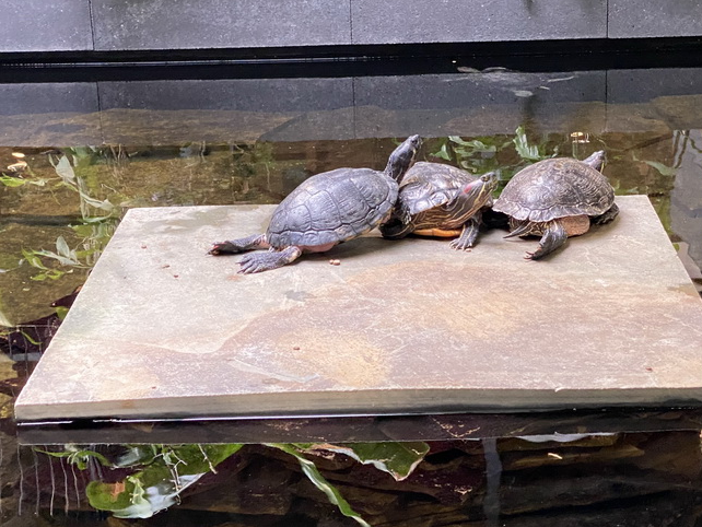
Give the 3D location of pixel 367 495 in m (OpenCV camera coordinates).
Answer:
(0.04, 0.58, 2.60)

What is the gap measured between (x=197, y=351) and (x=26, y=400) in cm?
50

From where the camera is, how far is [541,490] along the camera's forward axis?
259 cm

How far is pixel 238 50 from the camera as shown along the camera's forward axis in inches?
295

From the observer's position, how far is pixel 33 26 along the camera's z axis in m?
7.37

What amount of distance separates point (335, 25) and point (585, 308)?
4412 millimetres

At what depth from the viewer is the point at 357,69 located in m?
7.36

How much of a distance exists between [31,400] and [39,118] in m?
3.71

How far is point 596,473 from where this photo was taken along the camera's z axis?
264 cm

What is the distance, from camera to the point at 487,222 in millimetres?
4017

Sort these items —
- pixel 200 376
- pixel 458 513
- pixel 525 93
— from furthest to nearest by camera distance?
pixel 525 93
pixel 200 376
pixel 458 513

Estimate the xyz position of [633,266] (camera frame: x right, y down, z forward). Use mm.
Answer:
(990, 9, 3601)

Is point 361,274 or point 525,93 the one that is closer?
point 361,274

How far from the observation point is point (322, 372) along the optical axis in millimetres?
2985

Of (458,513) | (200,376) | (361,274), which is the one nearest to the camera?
(458,513)

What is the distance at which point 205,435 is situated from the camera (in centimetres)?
289

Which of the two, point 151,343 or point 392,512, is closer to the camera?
point 392,512

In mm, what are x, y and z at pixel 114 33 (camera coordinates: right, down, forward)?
(-1617, -1575, 7352)

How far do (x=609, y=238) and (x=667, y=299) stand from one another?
546 millimetres

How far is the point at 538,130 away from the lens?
568 centimetres

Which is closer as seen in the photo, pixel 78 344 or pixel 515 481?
pixel 515 481

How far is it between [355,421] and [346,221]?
95 cm

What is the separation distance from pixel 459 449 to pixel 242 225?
166 centimetres
